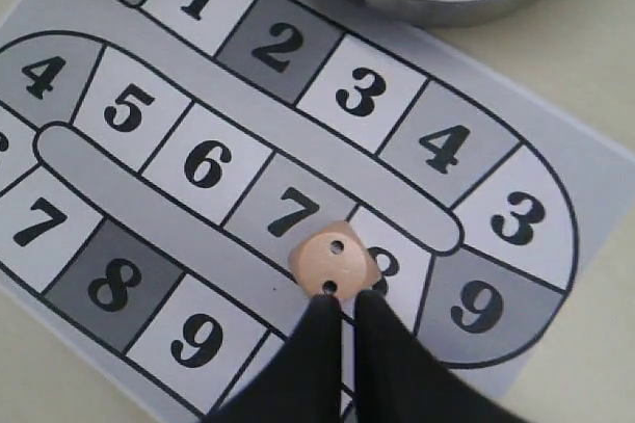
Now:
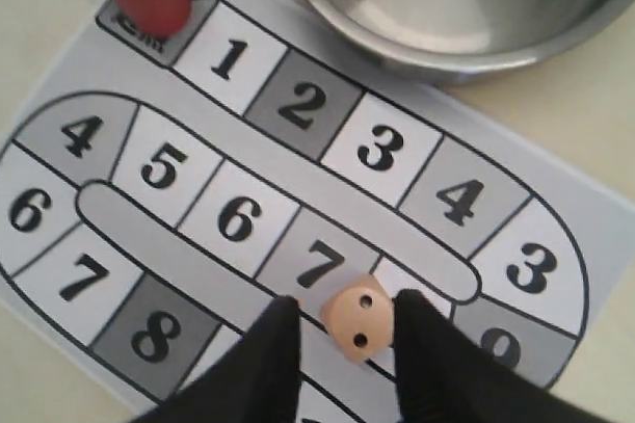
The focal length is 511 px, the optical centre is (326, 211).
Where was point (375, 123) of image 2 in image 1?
[356, 66]
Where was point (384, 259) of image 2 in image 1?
[360, 208]
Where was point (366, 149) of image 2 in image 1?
[345, 93]
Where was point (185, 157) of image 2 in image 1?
[152, 99]
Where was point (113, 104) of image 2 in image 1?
[77, 44]
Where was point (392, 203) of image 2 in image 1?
[371, 149]
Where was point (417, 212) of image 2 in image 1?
[397, 159]
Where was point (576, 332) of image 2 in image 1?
[563, 286]
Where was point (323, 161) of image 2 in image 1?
[299, 105]
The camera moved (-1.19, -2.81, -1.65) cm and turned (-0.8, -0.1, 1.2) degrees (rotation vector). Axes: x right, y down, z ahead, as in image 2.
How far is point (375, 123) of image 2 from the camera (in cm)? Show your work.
In image 1: (356, 66)
Lens distortion: small
Corrected for the turn = (356, 66) rotated by (0.8, 0.1, -1.2) degrees = (354, 58)
Disparity in y = 58 − 123 = -65 px
Pixels from centre = 58 − 211 = -153 px
Depth = (focal length × move down − pixels from centre × move ahead) / disparity = (511 × (-2.81) − (-153) × (-1.65)) / (-65) = (-1435.91 − 252.45) / (-65) = -1688.36 / (-65) = 26.0 cm
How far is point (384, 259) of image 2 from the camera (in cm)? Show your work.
In image 1: (360, 208)
Lens distortion: small
Corrected for the turn = (360, 208) rotated by (0.8, 0.1, -1.2) degrees = (361, 200)
Disparity in y = 200 − 259 = -59 px
Pixels from centre = 200 − 211 = -11 px
Depth = (focal length × move down − pixels from centre × move ahead) / disparity = (511 × (-2.81) − (-11) × (-1.65)) / (-59) = (-1435.91 − 18.15) / (-59) = -1454.06 / (-59) = 24.6 cm
